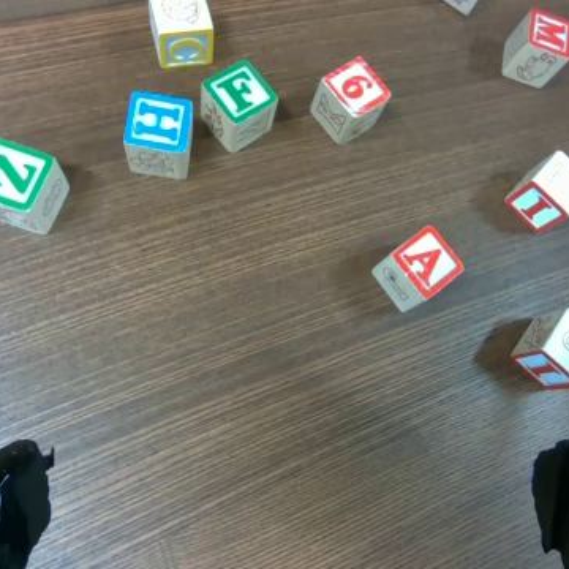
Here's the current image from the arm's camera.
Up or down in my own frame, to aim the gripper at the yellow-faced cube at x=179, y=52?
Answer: Up.
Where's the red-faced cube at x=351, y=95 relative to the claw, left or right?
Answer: Right.
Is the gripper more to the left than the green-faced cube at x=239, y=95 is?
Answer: No.
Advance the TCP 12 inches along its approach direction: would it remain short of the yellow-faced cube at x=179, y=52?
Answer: No.
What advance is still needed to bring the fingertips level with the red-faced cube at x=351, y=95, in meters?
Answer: ~0.218 meters.
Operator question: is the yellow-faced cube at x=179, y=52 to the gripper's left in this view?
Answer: Yes.
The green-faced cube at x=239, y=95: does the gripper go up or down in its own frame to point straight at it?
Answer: Up.
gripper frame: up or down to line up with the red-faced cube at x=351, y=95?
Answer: Up.
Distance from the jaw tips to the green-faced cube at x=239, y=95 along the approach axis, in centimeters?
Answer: ~20.3 centimeters.
